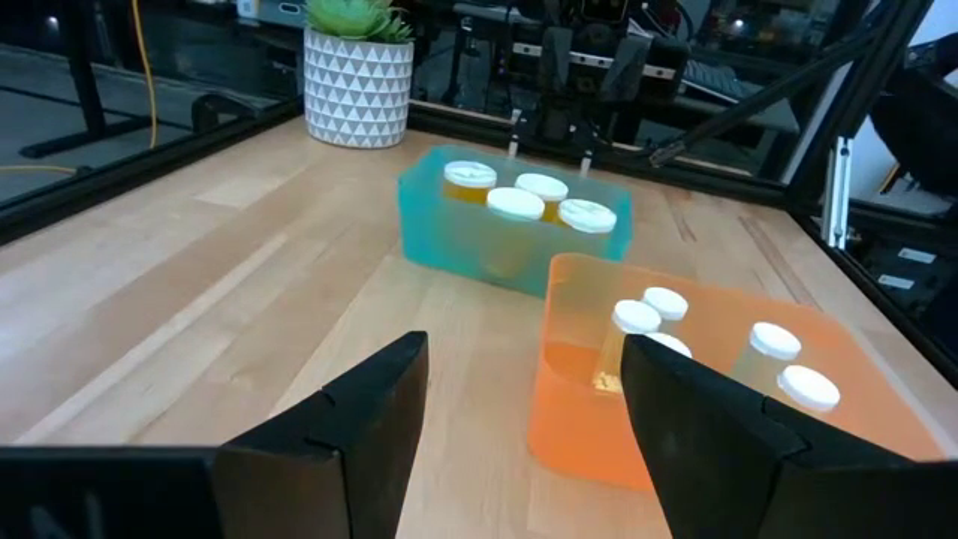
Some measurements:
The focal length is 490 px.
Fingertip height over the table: 13.9 cm.
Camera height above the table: 20.9 cm.
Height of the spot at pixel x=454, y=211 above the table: 5.8 cm.
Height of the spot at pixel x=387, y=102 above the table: 6.0 cm.
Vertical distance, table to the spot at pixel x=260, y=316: 0.0 cm.
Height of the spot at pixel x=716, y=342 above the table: 3.2 cm.
